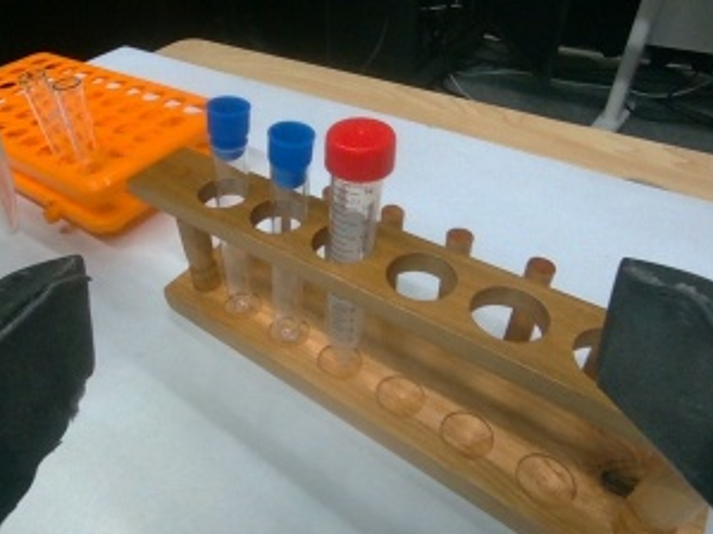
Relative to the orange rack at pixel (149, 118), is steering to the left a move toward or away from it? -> toward
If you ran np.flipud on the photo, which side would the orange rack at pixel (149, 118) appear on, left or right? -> left
